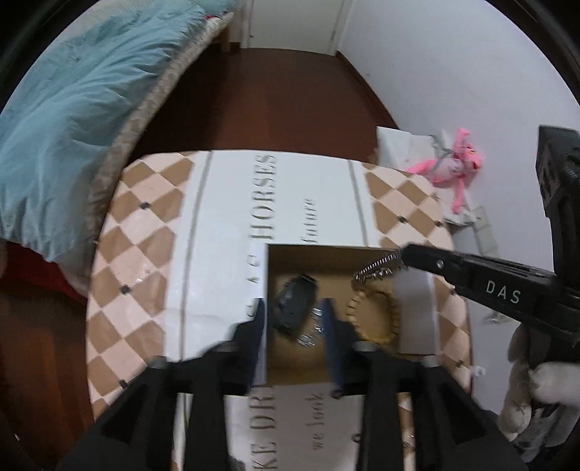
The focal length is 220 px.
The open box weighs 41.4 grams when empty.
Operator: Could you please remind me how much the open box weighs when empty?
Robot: The open box weighs 41.4 grams when empty.
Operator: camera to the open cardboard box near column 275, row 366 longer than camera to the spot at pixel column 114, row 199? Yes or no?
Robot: No.
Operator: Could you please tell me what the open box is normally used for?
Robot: Storing small items
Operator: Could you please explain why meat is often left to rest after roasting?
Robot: Resting helps the meat keep its juices when it is cut.
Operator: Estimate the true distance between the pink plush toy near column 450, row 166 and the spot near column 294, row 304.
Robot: 32.5 inches.
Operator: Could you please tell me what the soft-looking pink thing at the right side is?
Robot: A plush toy
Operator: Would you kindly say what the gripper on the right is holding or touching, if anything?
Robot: A small, shiny silver object
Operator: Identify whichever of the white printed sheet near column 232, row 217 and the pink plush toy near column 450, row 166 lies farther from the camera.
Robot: The pink plush toy.
